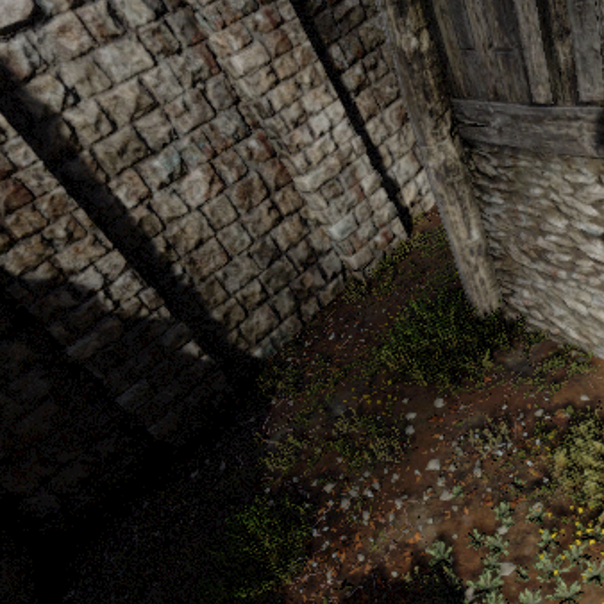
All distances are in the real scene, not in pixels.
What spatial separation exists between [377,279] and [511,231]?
4.24 metres

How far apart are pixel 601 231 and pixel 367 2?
715 cm

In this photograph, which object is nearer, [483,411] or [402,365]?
[483,411]

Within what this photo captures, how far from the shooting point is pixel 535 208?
5338 millimetres

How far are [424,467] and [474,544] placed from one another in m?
1.20

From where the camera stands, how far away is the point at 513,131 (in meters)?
4.93

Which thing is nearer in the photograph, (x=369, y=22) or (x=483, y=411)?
(x=483, y=411)

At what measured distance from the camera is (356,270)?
10253 millimetres

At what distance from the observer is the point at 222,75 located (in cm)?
882

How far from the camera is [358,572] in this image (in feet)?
18.0

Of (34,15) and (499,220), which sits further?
(34,15)

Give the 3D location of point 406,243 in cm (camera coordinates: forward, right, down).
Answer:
(1066, 202, -109)

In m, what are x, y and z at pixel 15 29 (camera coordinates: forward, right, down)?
(7.43, -3.30, -3.20)

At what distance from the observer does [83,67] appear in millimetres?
7880

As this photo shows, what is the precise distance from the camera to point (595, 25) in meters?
3.60

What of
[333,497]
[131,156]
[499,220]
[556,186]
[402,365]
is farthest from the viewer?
[131,156]

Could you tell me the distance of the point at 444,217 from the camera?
6.47 meters

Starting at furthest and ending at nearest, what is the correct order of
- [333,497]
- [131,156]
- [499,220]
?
[131,156] > [333,497] > [499,220]

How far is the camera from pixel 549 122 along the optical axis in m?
4.45

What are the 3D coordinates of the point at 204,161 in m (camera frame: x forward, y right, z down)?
(8.88, -1.38, -2.07)

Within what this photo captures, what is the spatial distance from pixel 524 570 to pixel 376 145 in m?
7.91

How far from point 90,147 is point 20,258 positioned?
172cm

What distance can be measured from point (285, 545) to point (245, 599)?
0.64 metres
